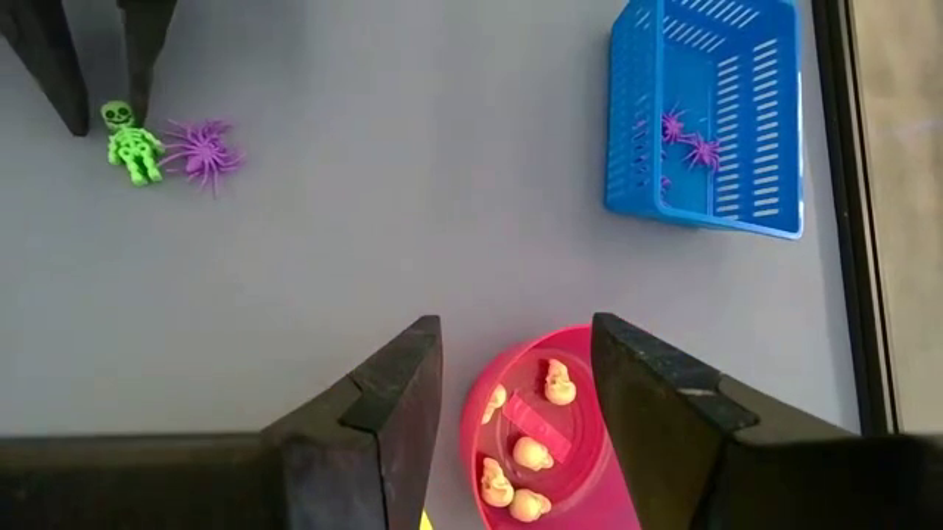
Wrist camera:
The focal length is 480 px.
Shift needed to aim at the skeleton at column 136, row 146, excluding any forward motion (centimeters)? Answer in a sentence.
I'd say 15.1 centimetres left and 3.2 centimetres up.
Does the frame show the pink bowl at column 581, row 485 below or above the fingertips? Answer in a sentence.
In the frame, the pink bowl at column 581, row 485 is below the fingertips.
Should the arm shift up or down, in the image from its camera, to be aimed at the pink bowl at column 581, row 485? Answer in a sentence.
It has to go down to point at the pink bowl at column 581, row 485.
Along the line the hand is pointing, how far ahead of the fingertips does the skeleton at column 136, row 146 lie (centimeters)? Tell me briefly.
10.7 centimetres from the fingertips.
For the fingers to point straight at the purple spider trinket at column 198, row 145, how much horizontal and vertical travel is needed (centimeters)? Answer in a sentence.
You'd go 13.3 centimetres left and 3.1 centimetres up.
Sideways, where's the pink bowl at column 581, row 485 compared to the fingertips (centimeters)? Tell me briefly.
Around 5.0 centimetres right.
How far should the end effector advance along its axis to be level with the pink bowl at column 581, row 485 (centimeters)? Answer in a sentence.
The pink bowl at column 581, row 485 is 11.4 centimetres ahead.
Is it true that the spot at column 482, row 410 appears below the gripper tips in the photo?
Yes.
